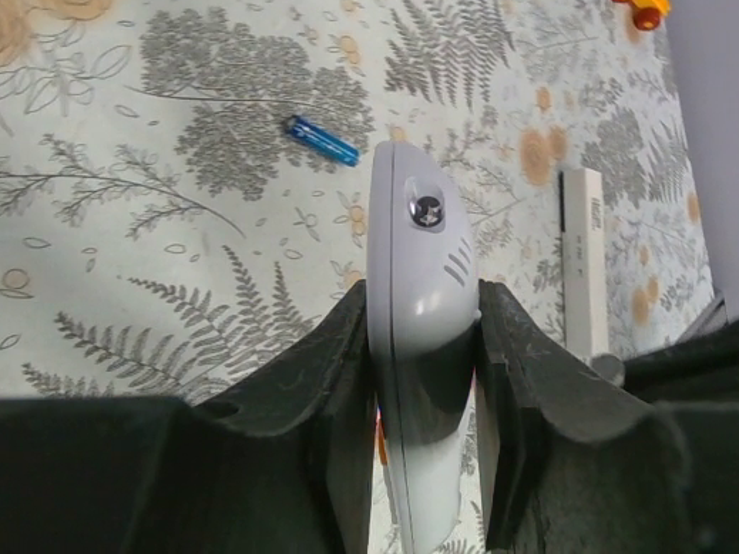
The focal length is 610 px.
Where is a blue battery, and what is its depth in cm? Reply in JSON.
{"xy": [305, 133], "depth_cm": 30.6}
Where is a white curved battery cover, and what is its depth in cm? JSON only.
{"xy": [422, 277], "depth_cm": 10.6}
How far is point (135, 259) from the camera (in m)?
0.245
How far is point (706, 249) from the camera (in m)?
0.807
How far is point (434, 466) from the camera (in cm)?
12.4
